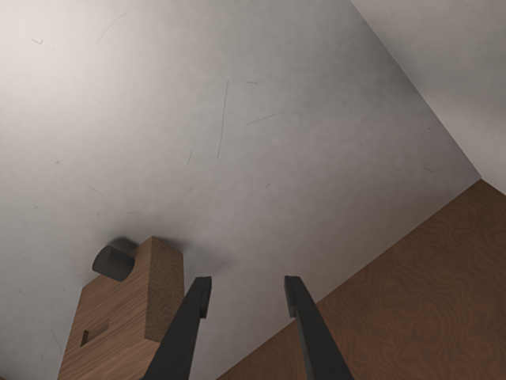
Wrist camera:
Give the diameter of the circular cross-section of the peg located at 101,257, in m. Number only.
0.026
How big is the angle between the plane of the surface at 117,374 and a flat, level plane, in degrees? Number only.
0
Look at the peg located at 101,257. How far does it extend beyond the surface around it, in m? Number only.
0.027
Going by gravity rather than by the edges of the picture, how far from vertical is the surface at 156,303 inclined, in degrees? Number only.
0
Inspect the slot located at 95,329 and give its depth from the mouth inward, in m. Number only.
0.005
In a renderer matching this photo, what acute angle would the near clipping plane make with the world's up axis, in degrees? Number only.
50
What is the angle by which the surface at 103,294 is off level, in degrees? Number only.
90
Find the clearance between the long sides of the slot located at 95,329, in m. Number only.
0.016
